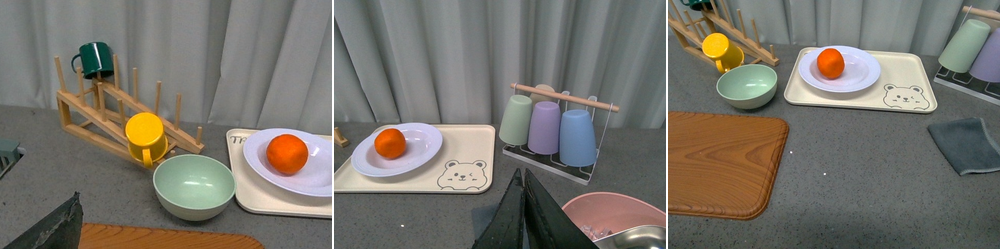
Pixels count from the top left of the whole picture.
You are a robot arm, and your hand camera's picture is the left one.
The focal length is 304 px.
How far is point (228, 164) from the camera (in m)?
0.636
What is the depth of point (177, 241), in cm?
44.8
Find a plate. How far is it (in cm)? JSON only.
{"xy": [330, 174], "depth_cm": 61.9}
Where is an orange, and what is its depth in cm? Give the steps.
Location: (288, 155)
Endpoints: (272, 138), (302, 168)
Size in the image = √((302 − 272)² + (168 − 138)²) = 42 px
Real size ≈ 7.9 cm
Depth = focal length × real size ÷ size in the image = 304 × 7.9 ÷ 42 = 57.2 cm
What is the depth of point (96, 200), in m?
0.522
